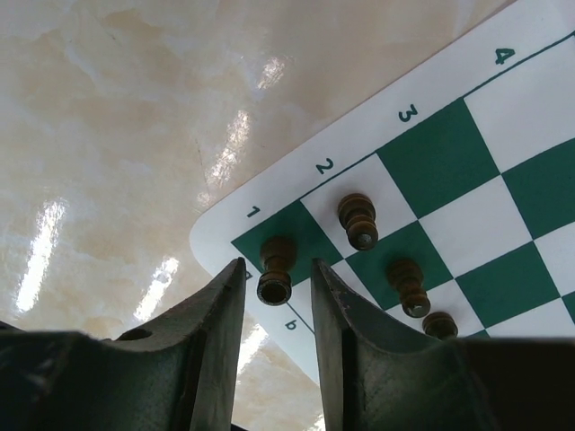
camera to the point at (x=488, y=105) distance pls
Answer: Around 131 mm.
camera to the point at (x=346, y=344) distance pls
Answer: Around 72 mm.
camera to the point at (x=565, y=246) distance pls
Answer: Around 153 mm.
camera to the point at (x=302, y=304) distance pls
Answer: Around 177 mm.
